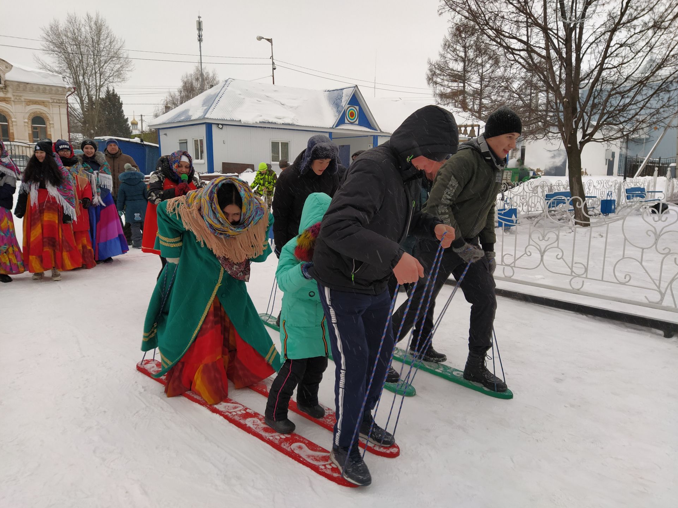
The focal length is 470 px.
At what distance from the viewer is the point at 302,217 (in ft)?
8.59

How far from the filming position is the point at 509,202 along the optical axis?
39.9 ft

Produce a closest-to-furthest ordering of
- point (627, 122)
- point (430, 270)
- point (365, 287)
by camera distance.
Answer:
1. point (365, 287)
2. point (430, 270)
3. point (627, 122)

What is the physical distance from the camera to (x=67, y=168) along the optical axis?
6.48 m

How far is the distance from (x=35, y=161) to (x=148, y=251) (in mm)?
2209

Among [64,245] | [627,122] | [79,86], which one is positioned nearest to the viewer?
[64,245]

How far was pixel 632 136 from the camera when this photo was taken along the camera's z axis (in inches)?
520

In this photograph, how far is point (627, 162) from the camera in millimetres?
30174

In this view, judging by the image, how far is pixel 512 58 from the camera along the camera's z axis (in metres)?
11.0

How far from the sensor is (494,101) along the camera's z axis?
39.6ft

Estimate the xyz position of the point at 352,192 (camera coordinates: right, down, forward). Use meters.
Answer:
(0.06, -0.26, 2.01)

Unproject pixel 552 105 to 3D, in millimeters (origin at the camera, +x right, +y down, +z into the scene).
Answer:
(5255, -3672, 11548)

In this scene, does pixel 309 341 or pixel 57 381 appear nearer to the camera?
pixel 309 341

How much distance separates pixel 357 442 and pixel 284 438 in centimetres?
55

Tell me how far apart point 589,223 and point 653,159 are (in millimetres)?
30827

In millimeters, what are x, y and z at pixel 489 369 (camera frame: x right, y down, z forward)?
(1197, 922, 3734)

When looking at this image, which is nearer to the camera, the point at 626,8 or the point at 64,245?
the point at 64,245

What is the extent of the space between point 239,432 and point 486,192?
2.20 metres

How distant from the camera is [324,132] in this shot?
23.5 m

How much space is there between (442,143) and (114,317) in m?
4.11

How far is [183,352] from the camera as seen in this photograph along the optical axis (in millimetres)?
3156

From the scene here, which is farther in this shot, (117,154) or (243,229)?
(117,154)

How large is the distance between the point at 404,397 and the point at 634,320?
2.87 metres
